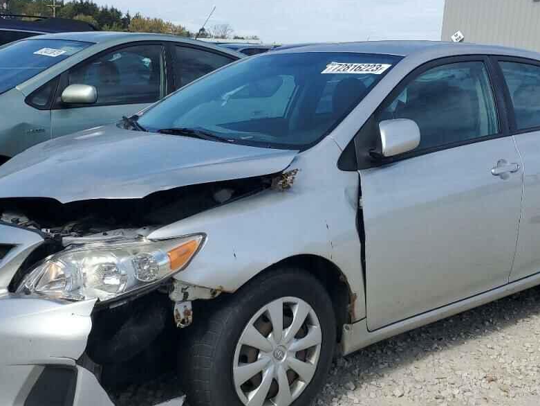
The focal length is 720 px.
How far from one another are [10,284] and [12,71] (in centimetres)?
349

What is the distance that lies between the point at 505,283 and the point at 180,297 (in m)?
2.18

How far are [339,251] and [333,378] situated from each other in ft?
2.77

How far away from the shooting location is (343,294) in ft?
10.5

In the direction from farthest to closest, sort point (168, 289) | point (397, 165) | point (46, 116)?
point (46, 116) → point (397, 165) → point (168, 289)

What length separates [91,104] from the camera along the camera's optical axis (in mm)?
5586

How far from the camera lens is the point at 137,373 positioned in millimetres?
2808

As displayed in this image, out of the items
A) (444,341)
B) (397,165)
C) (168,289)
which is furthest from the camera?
(444,341)

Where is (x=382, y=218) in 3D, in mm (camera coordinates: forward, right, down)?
(3235, 504, 70)

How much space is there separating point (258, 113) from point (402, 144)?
843mm

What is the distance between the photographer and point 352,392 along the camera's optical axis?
3458 mm

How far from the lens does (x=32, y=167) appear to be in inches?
124

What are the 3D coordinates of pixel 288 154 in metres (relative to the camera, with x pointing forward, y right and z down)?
(3.12, 0.08, -0.21)

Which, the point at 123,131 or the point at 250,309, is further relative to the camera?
the point at 123,131

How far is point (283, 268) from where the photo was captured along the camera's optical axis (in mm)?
2927

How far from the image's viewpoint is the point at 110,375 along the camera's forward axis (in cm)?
272

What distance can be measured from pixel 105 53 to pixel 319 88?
2671 millimetres

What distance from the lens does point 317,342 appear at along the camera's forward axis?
3.05m

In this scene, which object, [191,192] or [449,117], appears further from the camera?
[449,117]

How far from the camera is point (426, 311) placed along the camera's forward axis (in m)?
3.60

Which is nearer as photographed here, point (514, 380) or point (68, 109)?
point (514, 380)

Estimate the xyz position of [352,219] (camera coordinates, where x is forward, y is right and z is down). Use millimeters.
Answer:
(3139, 362, 71)

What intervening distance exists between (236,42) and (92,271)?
14.9 meters
